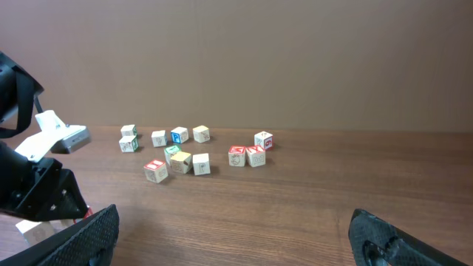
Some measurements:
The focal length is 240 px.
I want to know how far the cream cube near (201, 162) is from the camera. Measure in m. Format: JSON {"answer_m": 0.449}
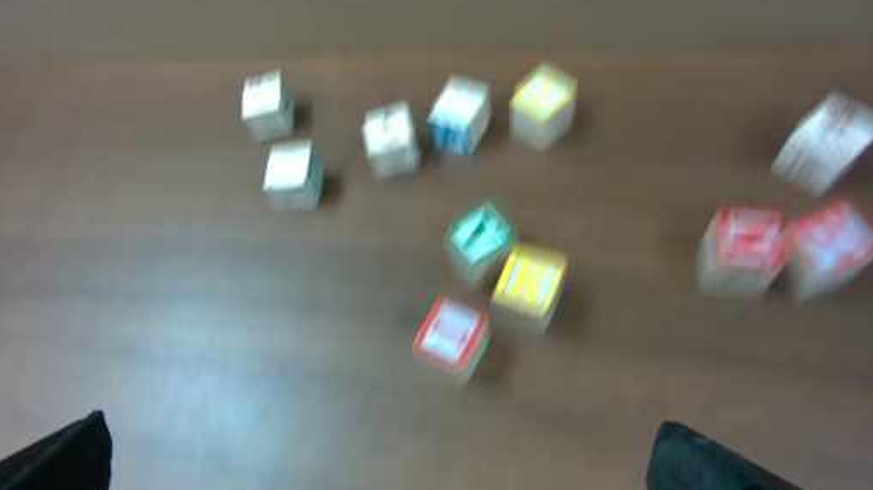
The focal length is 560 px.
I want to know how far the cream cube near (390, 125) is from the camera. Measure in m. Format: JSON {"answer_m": 0.378}
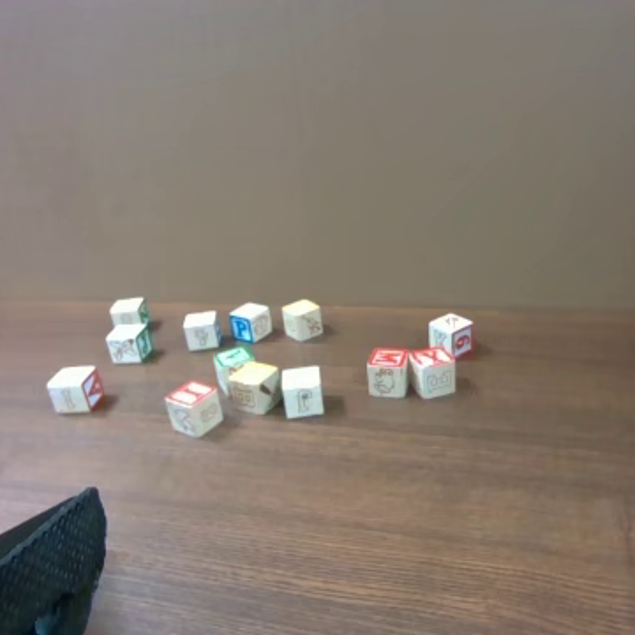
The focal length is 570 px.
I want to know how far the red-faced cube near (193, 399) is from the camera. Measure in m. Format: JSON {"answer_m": 0.441}
